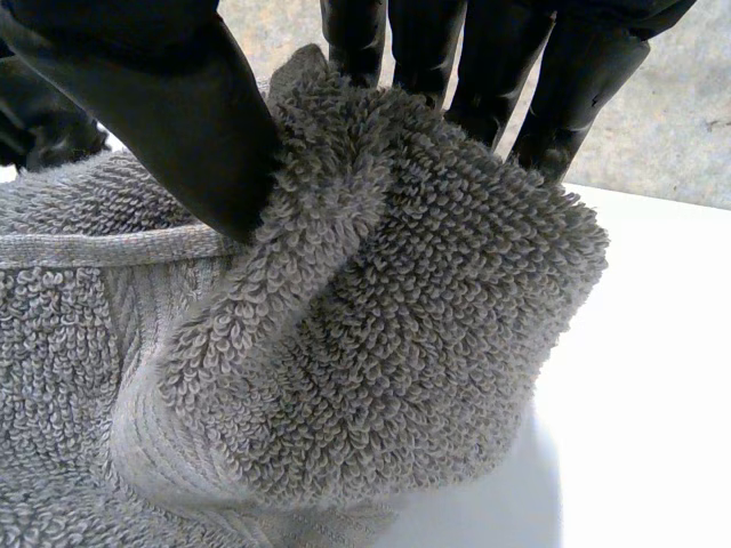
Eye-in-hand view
Query: Say how far the surface at (709,192) is from the surface at (673,267). Report lengths in millimeters.
Result: roughly 309 mm
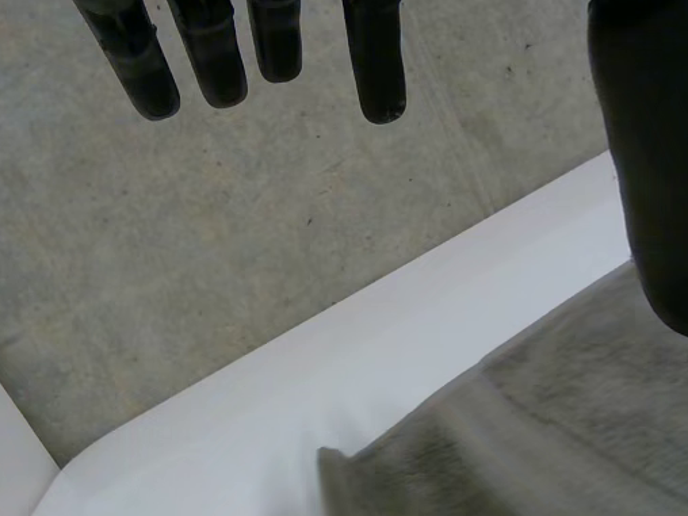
Query: Say how far the surface at (431,104) is from the surface at (46,424). Report lengths in millimeters.
Result: roughly 555 mm
